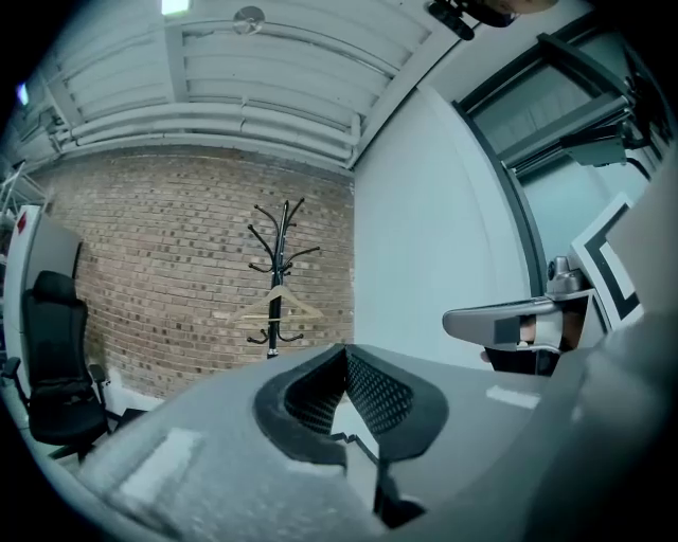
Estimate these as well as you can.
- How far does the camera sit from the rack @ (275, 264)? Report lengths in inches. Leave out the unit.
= 27.4
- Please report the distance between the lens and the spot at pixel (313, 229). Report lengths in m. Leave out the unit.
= 1.254
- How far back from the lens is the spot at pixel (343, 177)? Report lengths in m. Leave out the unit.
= 1.493
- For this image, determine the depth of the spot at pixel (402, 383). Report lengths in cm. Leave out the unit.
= 5.6
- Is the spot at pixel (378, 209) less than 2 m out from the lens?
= yes
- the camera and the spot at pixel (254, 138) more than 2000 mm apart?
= no
